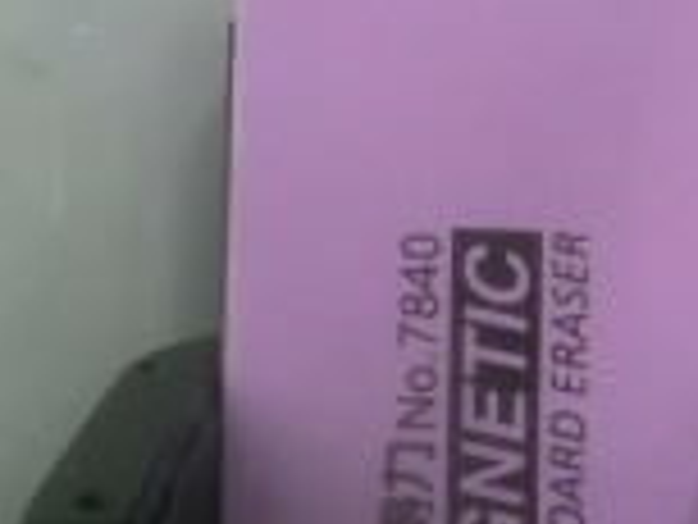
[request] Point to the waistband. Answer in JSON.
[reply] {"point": null}
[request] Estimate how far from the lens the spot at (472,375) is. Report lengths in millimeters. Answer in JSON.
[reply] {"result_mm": 83}
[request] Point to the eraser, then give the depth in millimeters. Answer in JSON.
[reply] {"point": [485, 375], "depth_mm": 83}
